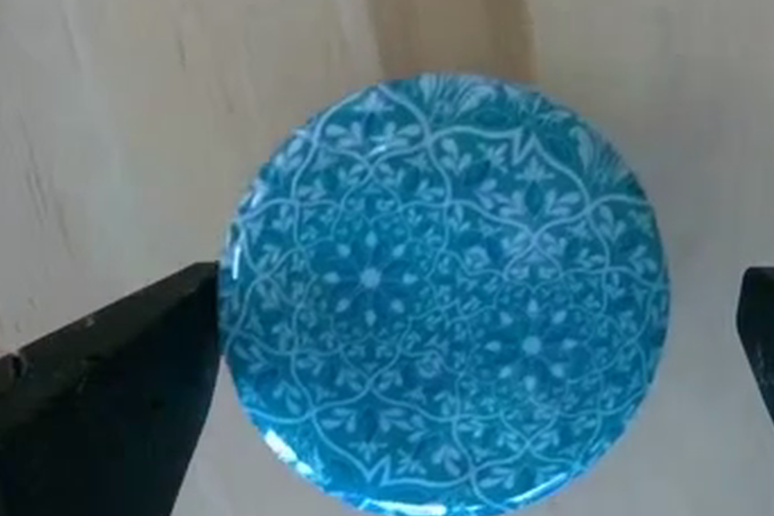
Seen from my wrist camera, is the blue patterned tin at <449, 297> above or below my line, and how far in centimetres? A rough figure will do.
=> Up 1 centimeter
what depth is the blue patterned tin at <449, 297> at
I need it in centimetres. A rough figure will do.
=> 10 centimeters
